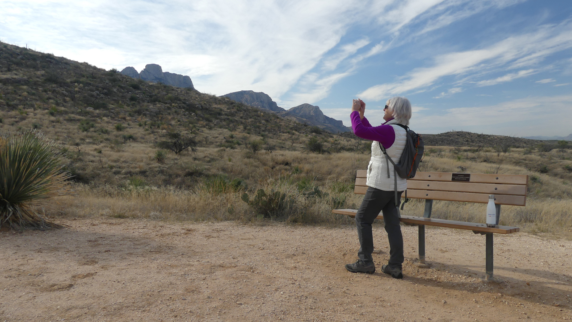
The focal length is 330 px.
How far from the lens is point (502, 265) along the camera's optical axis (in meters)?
4.03

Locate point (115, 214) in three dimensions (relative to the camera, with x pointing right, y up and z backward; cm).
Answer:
(-325, -102, -632)

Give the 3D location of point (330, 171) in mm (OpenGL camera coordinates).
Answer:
(2289, -569, -17219)

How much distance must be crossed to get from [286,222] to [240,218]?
0.90 m

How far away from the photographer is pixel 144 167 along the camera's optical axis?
15203 mm

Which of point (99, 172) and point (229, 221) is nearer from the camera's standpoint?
point (229, 221)

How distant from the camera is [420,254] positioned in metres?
4.02

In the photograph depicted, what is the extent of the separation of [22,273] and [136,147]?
17935 millimetres

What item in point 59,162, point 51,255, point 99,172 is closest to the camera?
point 51,255

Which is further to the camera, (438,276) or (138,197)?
(138,197)

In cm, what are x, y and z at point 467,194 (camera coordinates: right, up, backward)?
(222, -41, -405)

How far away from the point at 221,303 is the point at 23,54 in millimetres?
49197

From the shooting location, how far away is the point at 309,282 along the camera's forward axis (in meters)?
3.29

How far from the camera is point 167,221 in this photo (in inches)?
238

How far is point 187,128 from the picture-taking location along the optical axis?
98.6 ft

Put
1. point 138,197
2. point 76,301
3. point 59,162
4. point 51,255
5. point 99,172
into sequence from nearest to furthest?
point 76,301, point 51,255, point 59,162, point 138,197, point 99,172

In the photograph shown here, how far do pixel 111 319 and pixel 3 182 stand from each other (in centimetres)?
382

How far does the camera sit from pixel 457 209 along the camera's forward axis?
23.6 ft

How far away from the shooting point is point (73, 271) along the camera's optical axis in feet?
10.9

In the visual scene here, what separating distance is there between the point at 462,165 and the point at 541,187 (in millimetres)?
4388

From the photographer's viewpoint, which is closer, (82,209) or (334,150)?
(82,209)

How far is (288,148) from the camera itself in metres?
25.8

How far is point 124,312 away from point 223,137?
25727 mm
